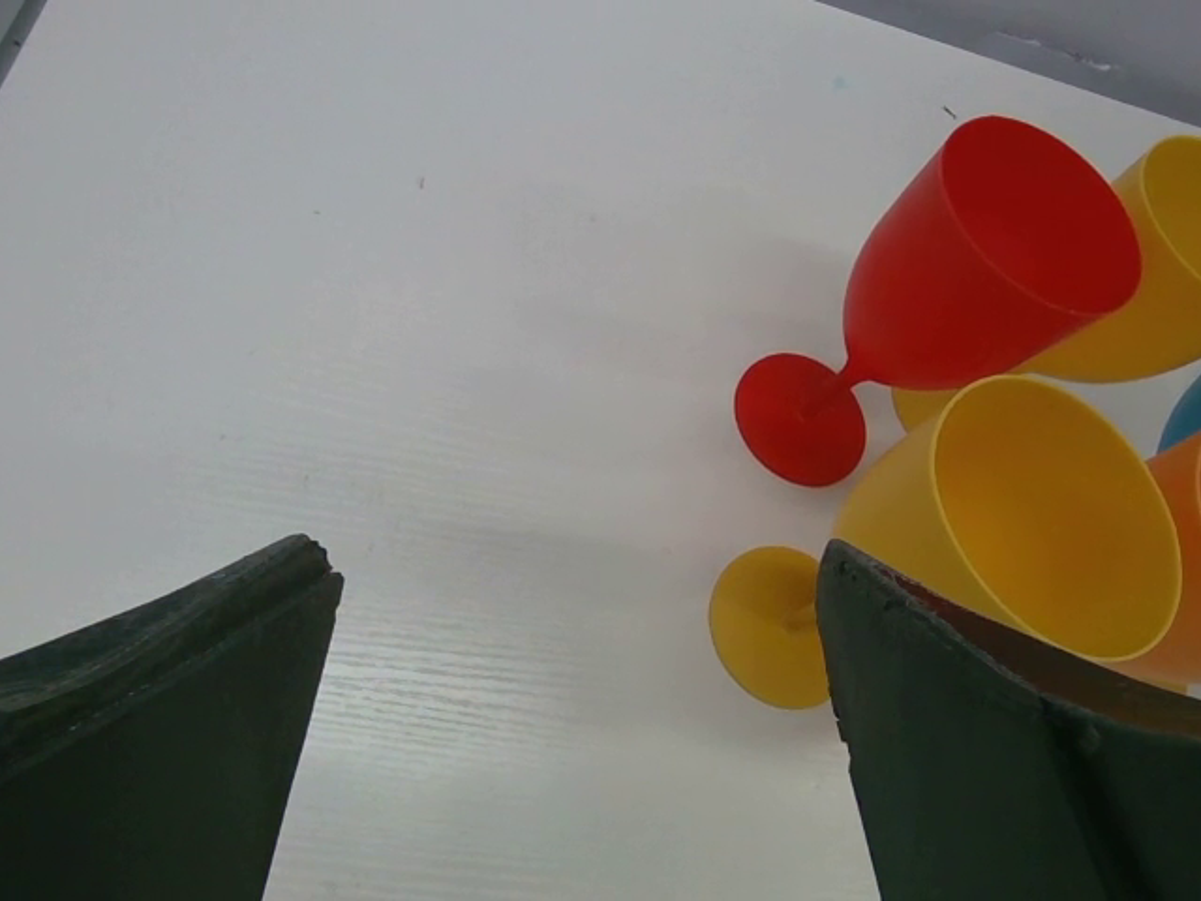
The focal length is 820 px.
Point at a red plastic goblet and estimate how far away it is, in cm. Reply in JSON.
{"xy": [1025, 226], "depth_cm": 31.0}
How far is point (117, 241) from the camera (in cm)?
36.2
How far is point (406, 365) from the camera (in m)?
0.376
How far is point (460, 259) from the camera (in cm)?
40.5
